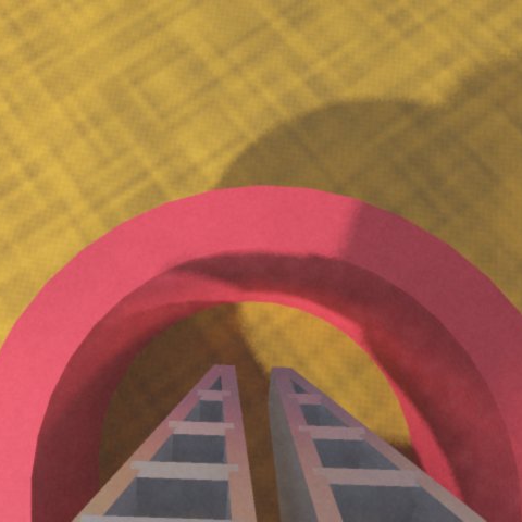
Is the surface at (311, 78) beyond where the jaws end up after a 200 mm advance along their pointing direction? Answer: No.
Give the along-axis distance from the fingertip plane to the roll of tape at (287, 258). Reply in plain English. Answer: 14 mm along the approach axis.
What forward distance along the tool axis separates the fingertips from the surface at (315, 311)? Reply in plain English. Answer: 40 mm or so.
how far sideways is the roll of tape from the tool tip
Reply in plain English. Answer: 7 mm right or so.
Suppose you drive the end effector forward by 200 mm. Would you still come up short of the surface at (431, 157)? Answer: No.
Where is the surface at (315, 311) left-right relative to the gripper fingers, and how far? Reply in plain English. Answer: Close to 19 mm right.
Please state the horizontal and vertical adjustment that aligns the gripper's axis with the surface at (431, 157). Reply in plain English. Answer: 55 mm right and 26 mm up should do it.
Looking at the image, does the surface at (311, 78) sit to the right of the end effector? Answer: Yes.
